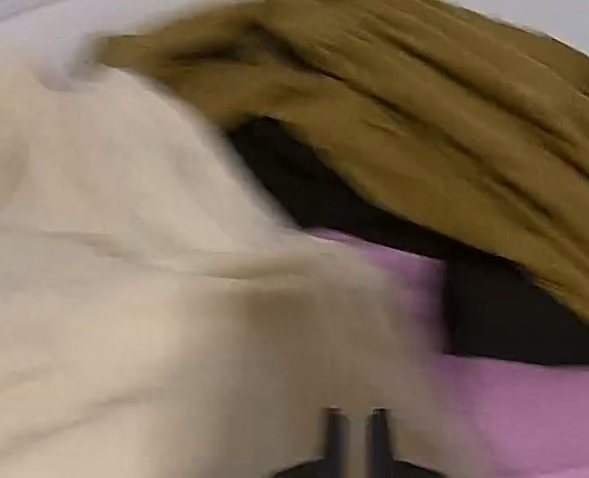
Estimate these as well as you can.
**Question:** What's the distance from my viewpoint to point (381, 1), in inches?
**Answer:** 10.7

**Question:** depth of point (579, 44)
I need it in inches.
**Answer:** 13.8

**Question:** what depth is point (311, 134) at
I need it in inches.
**Answer:** 9.7

**Question:** Measure point (418, 282) to point (381, 1), straight line. I need it in inches.
**Answer:** 6.1

**Question:** Need depth of point (335, 144) from the camera. I need it in inches.
**Answer:** 9.5

**Question:** How far would I have to move to get from point (335, 144) to point (323, 220) in a straight line, in inches?
**Answer:** 1.7

**Question:** Which object, point (513, 192) or point (323, 220), has more distance to the camera?
**Answer:** point (323, 220)

**Question:** What's the camera depth reading for point (418, 282), in inches?
**Answer:** 9.2

